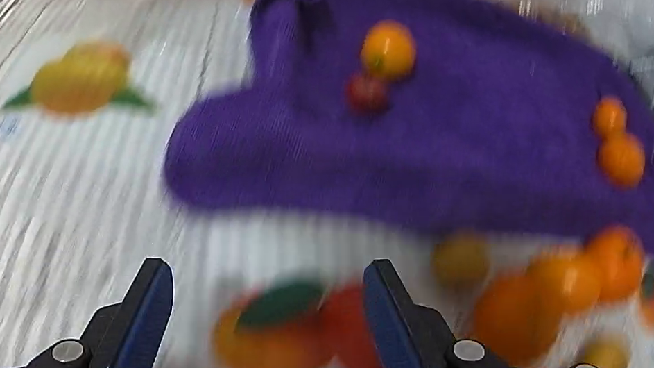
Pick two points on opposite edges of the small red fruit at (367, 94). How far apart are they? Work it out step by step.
Actual size ≈ 2.3 cm
Endpoints: (345, 94), (388, 94)
Size in pixels = 388 - 345 = 43 px
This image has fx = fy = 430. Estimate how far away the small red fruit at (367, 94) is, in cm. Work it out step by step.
Depth = focal length · actual size / size in pixels = 430 · 2.3 / 43 = 23.0 cm
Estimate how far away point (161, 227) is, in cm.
17.0
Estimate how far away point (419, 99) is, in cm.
24.5
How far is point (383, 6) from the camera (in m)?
0.309
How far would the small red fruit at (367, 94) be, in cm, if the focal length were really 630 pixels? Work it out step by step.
Depth = focal length · actual size / size in pixels = 630 · 2.3 / 43 = 33.7 cm
